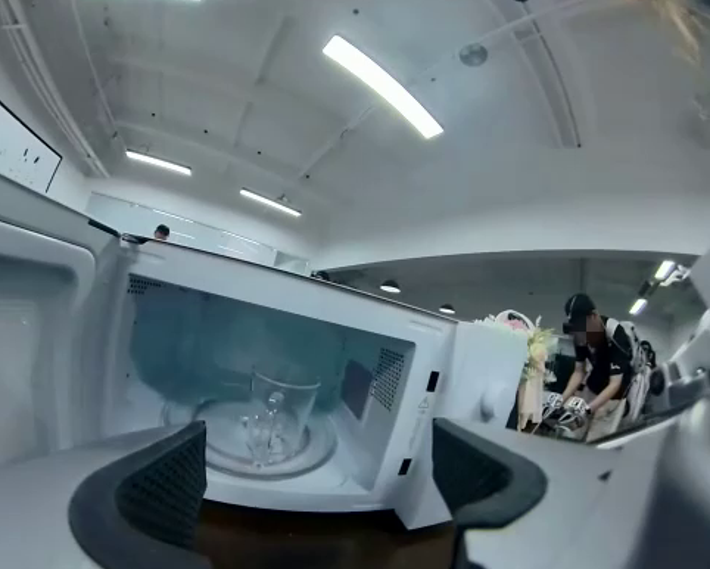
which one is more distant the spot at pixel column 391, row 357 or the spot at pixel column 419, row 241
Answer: That's the spot at pixel column 419, row 241.
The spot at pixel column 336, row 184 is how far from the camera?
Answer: The spot at pixel column 336, row 184 sits about 4.6m away.
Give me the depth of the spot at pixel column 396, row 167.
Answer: I'd say 3.8m.
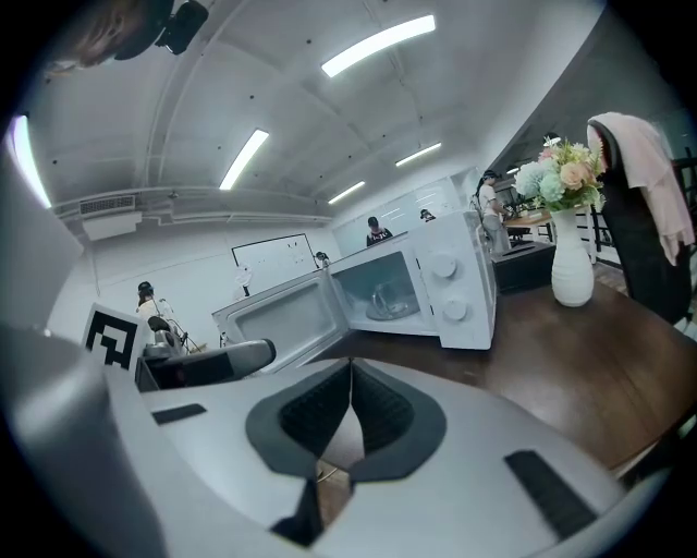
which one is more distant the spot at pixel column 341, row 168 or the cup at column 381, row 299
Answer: That's the spot at pixel column 341, row 168.
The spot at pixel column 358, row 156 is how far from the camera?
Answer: The spot at pixel column 358, row 156 sits about 4.2m away.
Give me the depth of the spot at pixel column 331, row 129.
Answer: I'd say 2.8m.
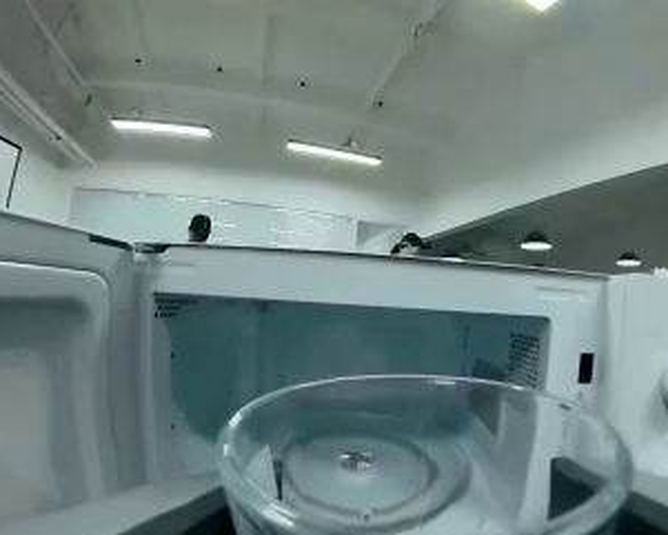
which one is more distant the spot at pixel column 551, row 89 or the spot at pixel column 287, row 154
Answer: That's the spot at pixel column 287, row 154.
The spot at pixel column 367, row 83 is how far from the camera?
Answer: The spot at pixel column 367, row 83 sits about 4.3m away.
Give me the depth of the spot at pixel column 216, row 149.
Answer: I'd say 5.1m.
